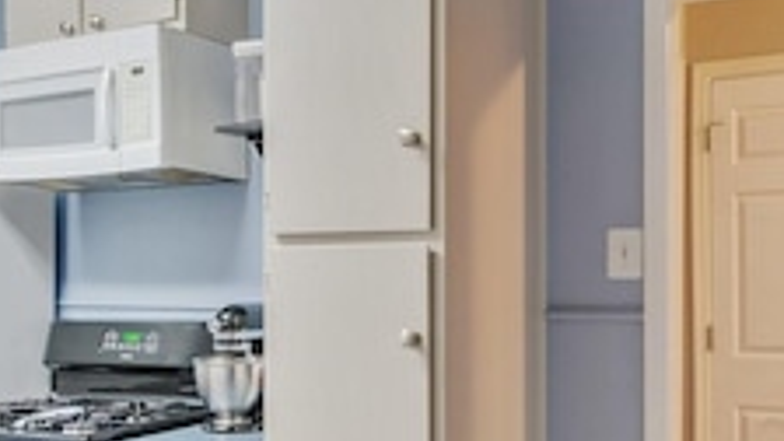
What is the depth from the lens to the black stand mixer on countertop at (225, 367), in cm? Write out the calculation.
Edge pixels: (229, 304), (227, 431)
Physical span parallel to the image plane: about 34.4 cm
Span in the image = sqrt((229 - 227)^2 + (431 - 304)^2) = 127 px
Focal length: about 920 px
Distance from the camera = focal length * physical span / span in the image = 920 * 34.4 / 127 = 249.2 cm
